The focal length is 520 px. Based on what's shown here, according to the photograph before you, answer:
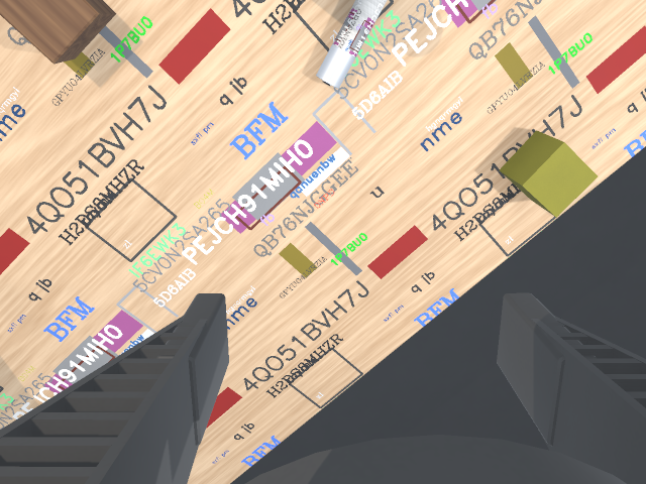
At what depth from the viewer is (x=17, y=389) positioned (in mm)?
446

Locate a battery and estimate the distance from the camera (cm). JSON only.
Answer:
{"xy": [349, 40], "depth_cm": 34.5}

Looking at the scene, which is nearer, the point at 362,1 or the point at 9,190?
the point at 362,1

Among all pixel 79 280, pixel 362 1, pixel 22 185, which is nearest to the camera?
pixel 362 1

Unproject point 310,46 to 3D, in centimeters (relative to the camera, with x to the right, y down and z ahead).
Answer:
(-0.9, -13.5, 36.1)

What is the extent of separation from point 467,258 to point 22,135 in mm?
353

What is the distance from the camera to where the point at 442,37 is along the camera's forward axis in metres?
0.368

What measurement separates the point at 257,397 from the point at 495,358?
4.227ft

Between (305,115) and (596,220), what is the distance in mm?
1316

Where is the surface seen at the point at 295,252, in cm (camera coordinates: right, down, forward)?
(-2.3, 0.9, 42.3)

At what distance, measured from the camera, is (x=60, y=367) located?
442 mm

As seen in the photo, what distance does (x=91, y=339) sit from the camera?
0.434 m

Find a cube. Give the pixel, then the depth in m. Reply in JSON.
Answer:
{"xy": [58, 24], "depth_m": 0.302}

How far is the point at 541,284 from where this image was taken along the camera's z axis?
59.53 inches

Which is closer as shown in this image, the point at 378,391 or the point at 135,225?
the point at 135,225

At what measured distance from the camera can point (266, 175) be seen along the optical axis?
1.295 ft

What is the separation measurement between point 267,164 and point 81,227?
0.150 metres

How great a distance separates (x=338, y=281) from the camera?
1.437 ft

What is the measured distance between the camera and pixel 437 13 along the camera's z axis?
1.186 ft
